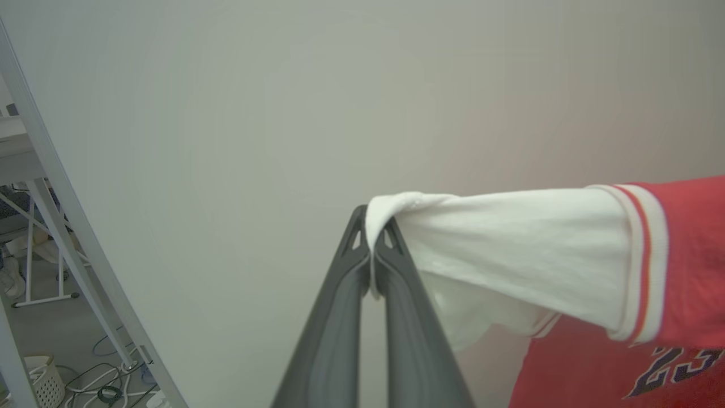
camera distance: the point at [269, 121] less than the point at [212, 273]? (Y/N)

Y.

Please report the distance between the lens and the point at [497, 63]. (in centimeters) Roughly is fine. Tell me briefly.

The distance from the camera to the point at [497, 63] is 25 cm.

How far is the point at [323, 250] from me, looking through this camera (centimeters)? Roughly is fine. Tell me briefly.

The depth of the point at [323, 250] is 31 cm.

